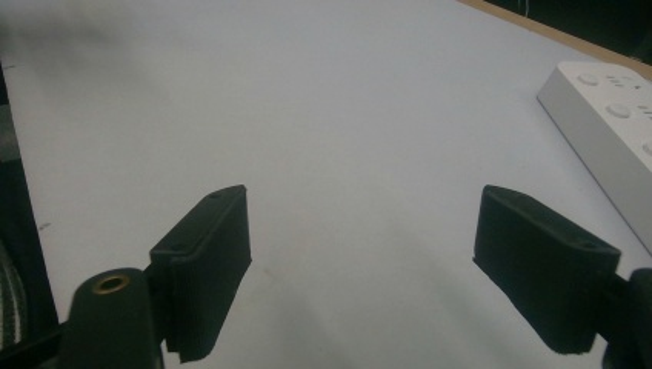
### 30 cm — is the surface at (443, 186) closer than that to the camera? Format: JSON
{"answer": true}

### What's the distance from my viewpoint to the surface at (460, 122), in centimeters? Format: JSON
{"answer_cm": 27}

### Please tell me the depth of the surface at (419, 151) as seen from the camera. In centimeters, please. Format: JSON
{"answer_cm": 24}

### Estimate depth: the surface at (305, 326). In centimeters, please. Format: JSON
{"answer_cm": 15}

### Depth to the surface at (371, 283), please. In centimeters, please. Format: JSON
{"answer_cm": 17}

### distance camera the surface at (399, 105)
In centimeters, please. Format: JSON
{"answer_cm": 28}

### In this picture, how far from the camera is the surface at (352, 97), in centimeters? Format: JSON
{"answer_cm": 28}

